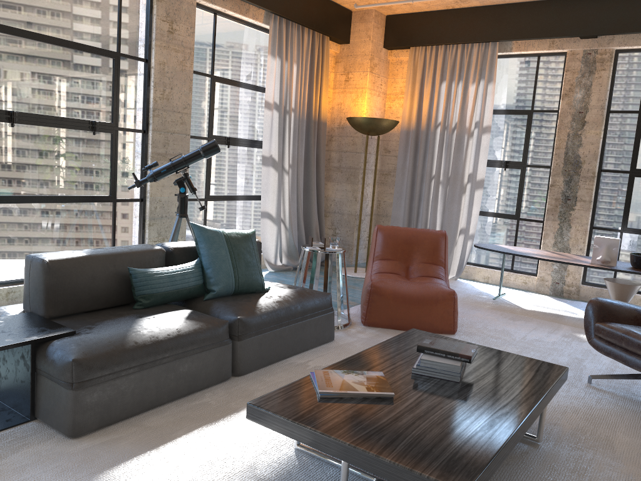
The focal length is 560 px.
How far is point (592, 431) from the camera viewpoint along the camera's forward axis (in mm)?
2889

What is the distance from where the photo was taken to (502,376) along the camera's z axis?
269cm

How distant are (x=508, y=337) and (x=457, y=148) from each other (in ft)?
9.34

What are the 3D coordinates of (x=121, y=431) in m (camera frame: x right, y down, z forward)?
(-0.90, 0.86, 2.51)

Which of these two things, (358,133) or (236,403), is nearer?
(236,403)

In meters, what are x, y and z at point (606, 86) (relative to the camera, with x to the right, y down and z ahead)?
(3.02, -1.63, 5.86)

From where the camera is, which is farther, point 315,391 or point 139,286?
point 139,286

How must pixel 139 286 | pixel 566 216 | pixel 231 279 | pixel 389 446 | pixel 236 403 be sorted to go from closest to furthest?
pixel 389 446 → pixel 236 403 → pixel 139 286 → pixel 231 279 → pixel 566 216

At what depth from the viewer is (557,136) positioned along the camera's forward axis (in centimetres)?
617

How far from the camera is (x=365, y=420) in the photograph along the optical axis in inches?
83.1

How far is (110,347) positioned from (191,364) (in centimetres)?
49

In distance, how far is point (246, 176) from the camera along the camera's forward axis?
6253 mm

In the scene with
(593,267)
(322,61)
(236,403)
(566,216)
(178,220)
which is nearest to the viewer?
(236,403)

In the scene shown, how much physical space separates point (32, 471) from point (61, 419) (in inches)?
11.7

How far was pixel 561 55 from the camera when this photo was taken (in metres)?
6.17

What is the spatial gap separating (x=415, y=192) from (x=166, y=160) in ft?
10.4

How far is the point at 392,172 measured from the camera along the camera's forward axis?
7.39 meters

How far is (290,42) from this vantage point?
6.23m

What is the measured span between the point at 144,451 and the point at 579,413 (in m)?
2.32

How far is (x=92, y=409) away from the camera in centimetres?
246

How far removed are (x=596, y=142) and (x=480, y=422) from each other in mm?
4777

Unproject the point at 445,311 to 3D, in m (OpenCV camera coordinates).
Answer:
(0.99, 0.56, 4.38)
